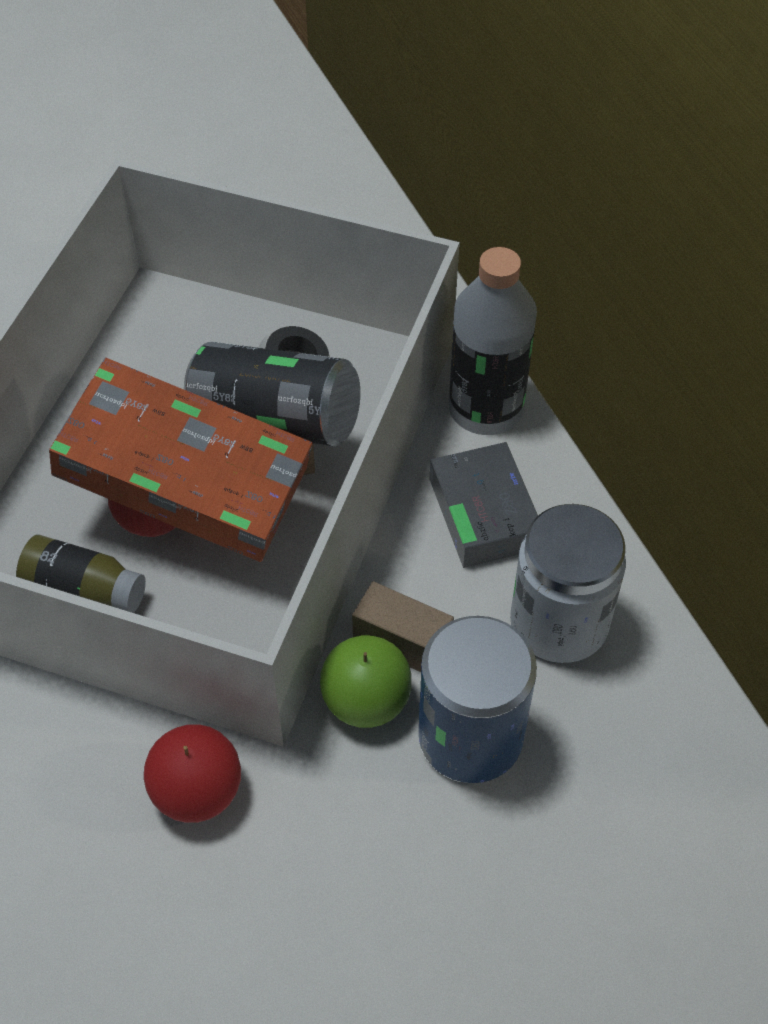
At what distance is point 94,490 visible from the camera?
3.230ft

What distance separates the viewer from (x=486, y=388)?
106.2cm

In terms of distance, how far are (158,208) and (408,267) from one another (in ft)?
0.733

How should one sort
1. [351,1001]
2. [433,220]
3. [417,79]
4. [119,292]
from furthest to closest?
[433,220] > [417,79] > [119,292] > [351,1001]

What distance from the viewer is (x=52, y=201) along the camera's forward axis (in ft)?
4.167

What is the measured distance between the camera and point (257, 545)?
3.164 ft

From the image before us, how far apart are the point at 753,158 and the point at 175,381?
1.833 ft

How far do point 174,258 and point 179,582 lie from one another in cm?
32.4

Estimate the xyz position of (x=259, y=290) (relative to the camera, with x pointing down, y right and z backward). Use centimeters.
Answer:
(-19.5, -10.9, -118.6)

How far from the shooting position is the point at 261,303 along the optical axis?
119.1 cm

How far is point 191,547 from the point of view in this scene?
3.425 ft

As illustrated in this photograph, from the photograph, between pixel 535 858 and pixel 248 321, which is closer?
pixel 535 858

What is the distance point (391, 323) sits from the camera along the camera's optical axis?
116.3 cm

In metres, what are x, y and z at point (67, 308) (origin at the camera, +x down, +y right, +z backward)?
(-0.166, -0.258, -1.101)

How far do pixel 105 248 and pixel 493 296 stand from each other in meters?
0.350

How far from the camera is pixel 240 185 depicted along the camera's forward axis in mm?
1283

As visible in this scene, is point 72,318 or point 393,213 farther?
point 393,213
